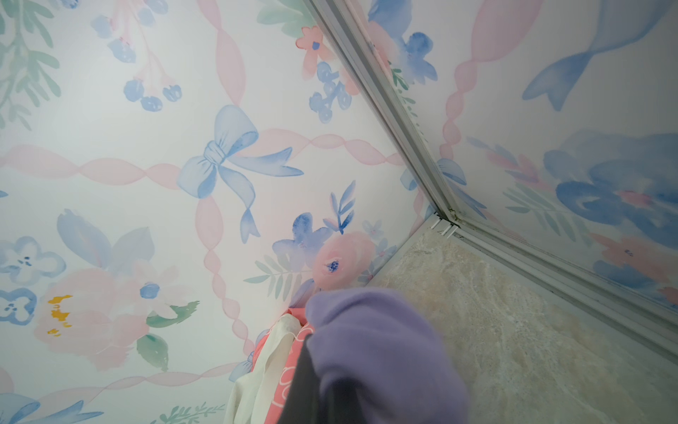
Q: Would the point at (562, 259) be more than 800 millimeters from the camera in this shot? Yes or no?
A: no
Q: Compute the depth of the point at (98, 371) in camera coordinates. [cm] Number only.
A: 41.4
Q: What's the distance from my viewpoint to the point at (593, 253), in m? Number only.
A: 0.307
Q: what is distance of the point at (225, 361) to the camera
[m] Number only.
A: 0.495
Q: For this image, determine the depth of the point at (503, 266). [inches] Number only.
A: 15.0
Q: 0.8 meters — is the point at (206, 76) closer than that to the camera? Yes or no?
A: yes
